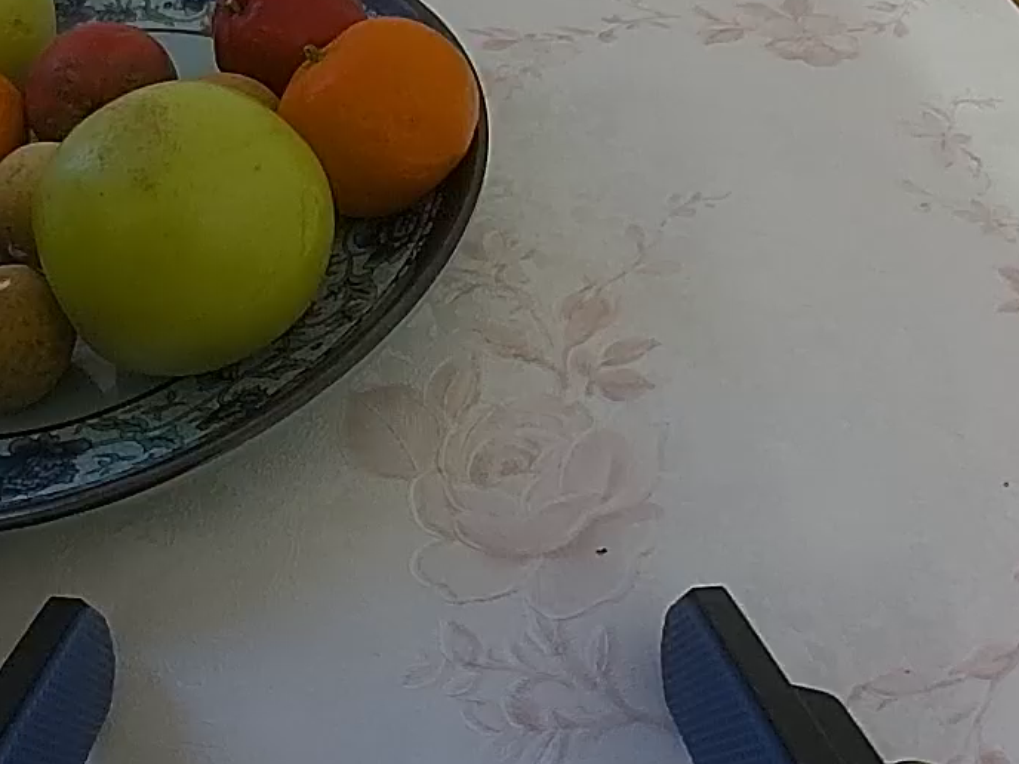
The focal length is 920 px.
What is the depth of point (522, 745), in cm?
11.2
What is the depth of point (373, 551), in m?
0.132
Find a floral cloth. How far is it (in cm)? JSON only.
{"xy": [870, 299], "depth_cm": 15.9}
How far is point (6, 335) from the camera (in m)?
0.130
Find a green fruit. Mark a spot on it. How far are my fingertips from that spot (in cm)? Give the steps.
Where the fingertips would meet: at (399, 621), depth ≈ 12.9 cm
Green fruit: at (185, 205), depth ≈ 11.9 cm
Ahead = object depth - fingertip depth = 11.9 - 12.9 = -1.0 cm
Right of the fingertips ≈ -2.9 cm
Down from the fingertips ≈ -5.8 cm
Total distance = sqrt(ahead^2 + right^2 + down^2) = sqrt((-1.0)^2 + (-2.9)^2 + (-5.8)^2) = 6.6 cm
